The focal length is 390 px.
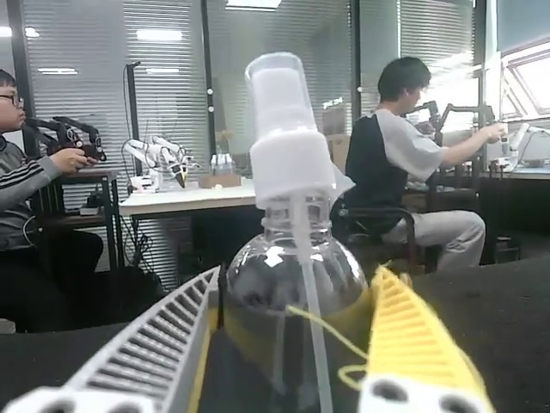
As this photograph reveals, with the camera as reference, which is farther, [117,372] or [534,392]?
[534,392]

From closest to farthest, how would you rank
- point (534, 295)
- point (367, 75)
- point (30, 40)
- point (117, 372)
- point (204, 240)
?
point (117, 372)
point (534, 295)
point (204, 240)
point (30, 40)
point (367, 75)

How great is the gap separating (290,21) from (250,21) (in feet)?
0.97

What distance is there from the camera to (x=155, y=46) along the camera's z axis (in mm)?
2428

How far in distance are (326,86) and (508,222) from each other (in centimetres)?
147.1

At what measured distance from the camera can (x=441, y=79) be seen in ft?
9.59

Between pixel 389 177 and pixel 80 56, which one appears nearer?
pixel 389 177

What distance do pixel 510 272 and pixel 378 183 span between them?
1.39 metres

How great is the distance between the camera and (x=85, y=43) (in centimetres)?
230.0

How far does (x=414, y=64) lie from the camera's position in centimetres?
169.8

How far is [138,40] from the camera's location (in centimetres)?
239.3

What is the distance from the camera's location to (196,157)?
2.53m

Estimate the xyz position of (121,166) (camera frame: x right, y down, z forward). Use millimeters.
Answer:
(-871, -213, 2380)

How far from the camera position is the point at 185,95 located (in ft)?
8.24

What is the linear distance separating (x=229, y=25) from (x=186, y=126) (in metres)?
0.71

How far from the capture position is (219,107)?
2594mm

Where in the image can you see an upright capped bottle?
(288, 259)

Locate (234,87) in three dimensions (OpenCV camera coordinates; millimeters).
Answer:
(-206, -763, 2616)
